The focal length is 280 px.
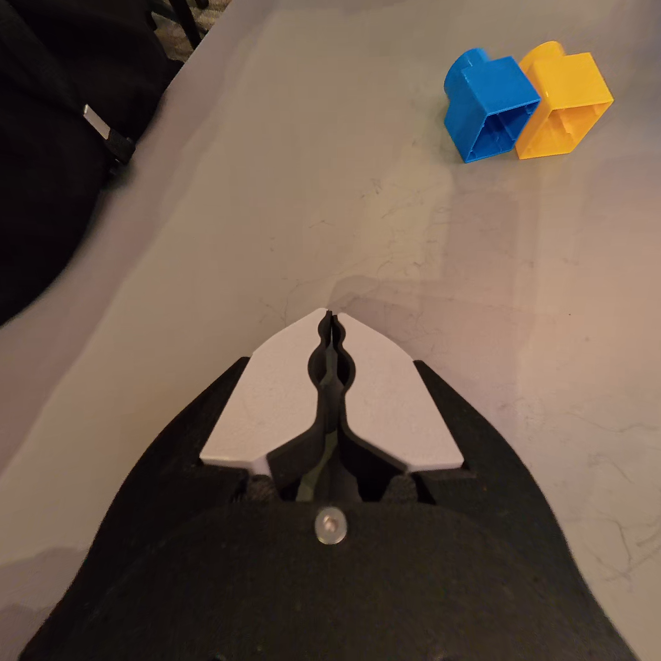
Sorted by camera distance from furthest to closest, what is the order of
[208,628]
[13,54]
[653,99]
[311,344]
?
[653,99] → [13,54] → [311,344] → [208,628]

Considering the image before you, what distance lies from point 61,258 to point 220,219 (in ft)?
0.351

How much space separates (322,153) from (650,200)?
20.1 cm

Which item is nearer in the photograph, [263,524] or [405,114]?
[263,524]

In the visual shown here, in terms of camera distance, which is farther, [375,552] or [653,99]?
[653,99]

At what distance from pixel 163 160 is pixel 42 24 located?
74 mm

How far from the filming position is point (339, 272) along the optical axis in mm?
167

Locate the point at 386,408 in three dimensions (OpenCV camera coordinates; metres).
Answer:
(0.016, 0.022, 0.078)

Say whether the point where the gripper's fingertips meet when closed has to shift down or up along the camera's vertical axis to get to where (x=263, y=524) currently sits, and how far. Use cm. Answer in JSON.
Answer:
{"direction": "down", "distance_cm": 4.3}

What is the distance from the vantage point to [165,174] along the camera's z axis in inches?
7.87

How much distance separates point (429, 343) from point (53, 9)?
0.270 meters

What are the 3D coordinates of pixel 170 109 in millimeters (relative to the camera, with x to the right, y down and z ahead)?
(-125, -174, 218)

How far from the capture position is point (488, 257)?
0.528ft

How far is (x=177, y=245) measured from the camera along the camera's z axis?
182 millimetres

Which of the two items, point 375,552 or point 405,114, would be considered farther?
point 405,114

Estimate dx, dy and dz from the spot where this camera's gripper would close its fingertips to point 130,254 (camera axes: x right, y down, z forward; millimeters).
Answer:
(-133, -43, 39)

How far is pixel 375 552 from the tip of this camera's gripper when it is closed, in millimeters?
108

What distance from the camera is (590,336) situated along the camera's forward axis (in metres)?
0.144

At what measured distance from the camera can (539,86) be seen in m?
0.154

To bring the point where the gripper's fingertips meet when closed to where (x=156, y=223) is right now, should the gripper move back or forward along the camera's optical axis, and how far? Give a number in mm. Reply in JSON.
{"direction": "forward", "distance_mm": 44}

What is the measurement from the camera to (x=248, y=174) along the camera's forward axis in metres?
0.194

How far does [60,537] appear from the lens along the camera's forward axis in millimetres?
139

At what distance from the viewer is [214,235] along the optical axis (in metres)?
0.182

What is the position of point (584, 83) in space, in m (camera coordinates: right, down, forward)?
(0.137, -0.133, 0.150)

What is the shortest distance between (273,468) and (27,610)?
0.578ft

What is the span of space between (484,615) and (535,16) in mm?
353

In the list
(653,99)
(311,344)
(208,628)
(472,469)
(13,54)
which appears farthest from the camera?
(653,99)
